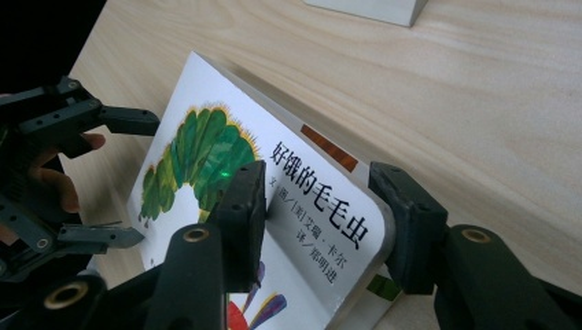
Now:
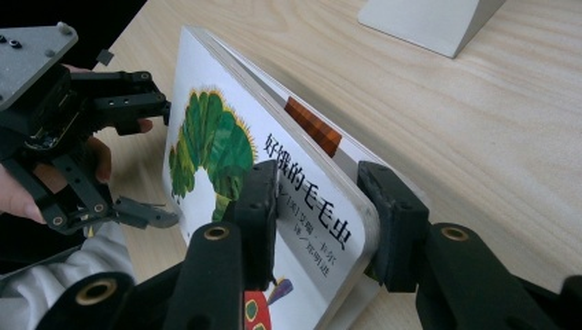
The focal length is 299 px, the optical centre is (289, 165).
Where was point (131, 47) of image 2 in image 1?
[87, 68]
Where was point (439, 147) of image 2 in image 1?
[406, 135]
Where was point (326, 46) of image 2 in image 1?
[273, 35]
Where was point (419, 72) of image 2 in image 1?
[374, 49]
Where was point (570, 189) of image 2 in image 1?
[563, 166]
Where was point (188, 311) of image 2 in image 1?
on the gripper
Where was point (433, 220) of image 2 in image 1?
hidden
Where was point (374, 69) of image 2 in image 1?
[325, 54]
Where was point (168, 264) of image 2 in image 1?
hidden
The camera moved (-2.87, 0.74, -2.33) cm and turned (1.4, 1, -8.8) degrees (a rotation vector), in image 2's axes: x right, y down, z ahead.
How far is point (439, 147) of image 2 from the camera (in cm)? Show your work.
Match in image 1: (406, 135)
Lens distortion: small
Without the rotation = (406, 135) rotated by (-1.4, -1, 8.8) degrees = (403, 160)
Shift in x = 403 - 439 = -36 px
Pixels from centre = 403 - 289 = 114 px
Depth = (focal length * move right - pixels from centre * move ahead) / shift = (299 * (-2.87) - 114 * (-2.33)) / (-36) = (-858.13 - (-265.62)) / (-36) = -592.51 / (-36) = 16.5 cm
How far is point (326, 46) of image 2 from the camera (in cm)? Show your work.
Match in image 1: (273, 35)
Lens distortion: small
Without the rotation = (273, 35) rotated by (-1.4, -1, 8.8) degrees = (287, 42)
Shift in x = 287 - 326 = -39 px
Pixels from centre = 287 - 289 = -2 px
Depth = (focal length * move right - pixels from centre * move ahead) / shift = (299 * (-2.87) - (-2) * (-2.33)) / (-39) = (-858.13 - 4.66) / (-39) = -862.79 / (-39) = 22.1 cm
